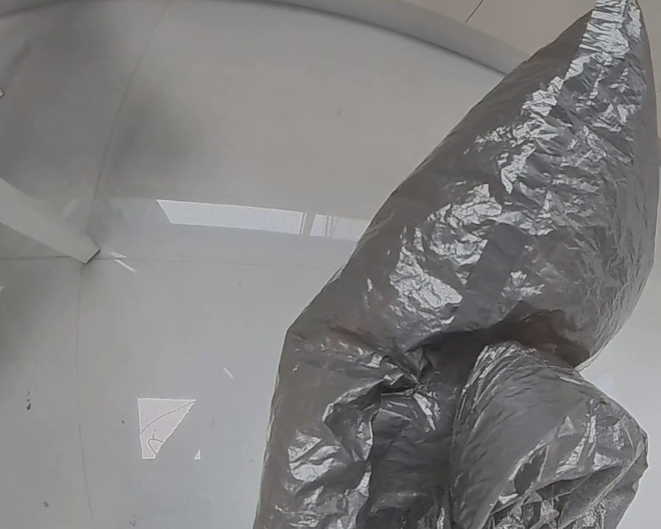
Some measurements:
- What's the distance to the spot at (203, 419) from the camera position, in mm? Number only.
= 426
- Check which of the spot at (290, 131) and the spot at (501, 252) is farther from the camera.
= spot at (290, 131)
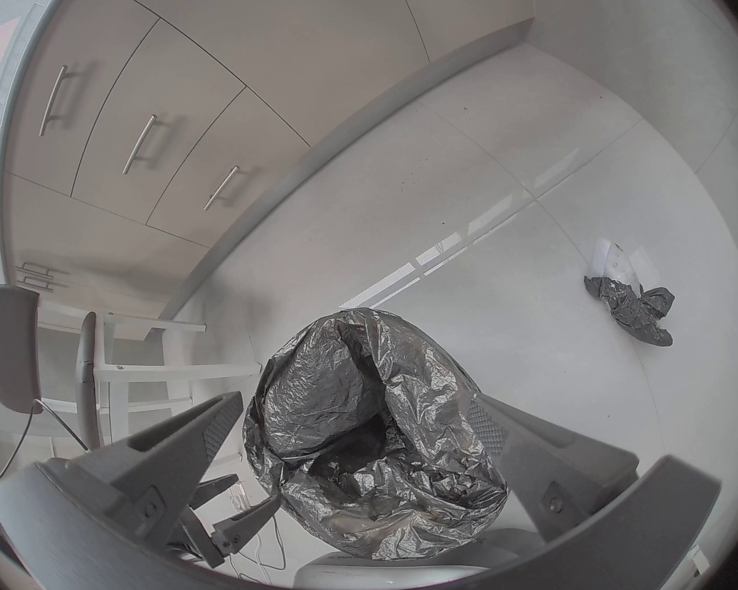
- What's the distance to the spot at (457, 251) from the camera position, in mm? Number only.
= 435
- Check which of the spot at (331, 377) and the spot at (237, 109) is farther from the camera.
= spot at (237, 109)
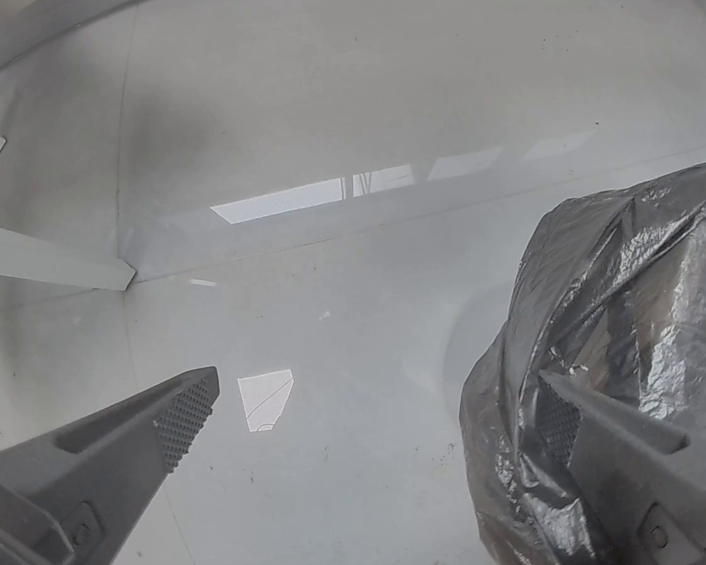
- What's the distance to the spot at (410, 349) from the camera position, in mm? Number only.
= 312
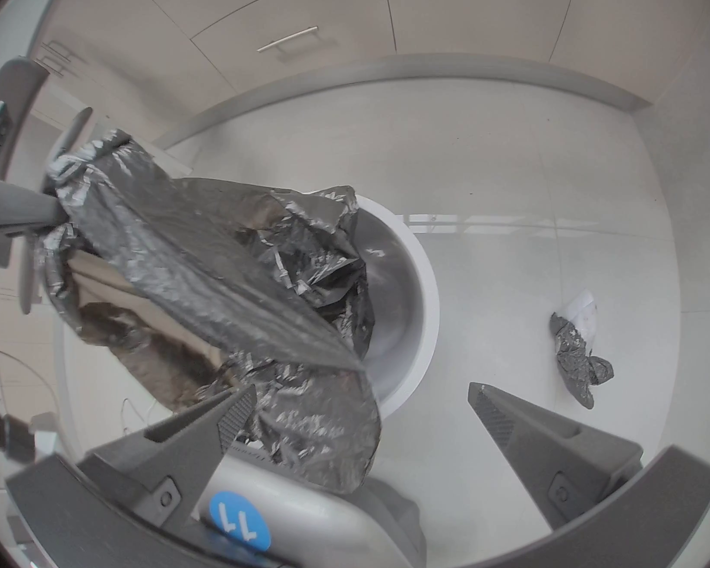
- What's the distance to the spot at (375, 189) from the camera position, in mm? Number only.
= 461
